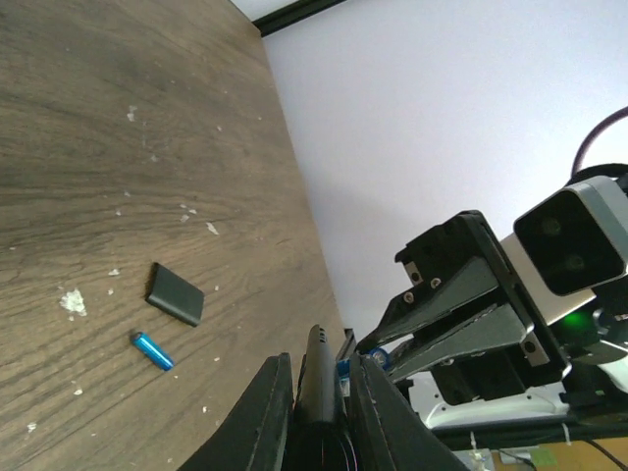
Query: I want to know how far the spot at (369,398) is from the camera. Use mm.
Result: 68 millimeters.
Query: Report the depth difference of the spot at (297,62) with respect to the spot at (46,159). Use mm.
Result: Roughly 601 millimeters farther from the camera.
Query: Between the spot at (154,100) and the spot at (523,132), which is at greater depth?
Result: The spot at (523,132) lies farther out.
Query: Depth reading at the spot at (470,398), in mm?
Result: 217 millimeters, roughly.
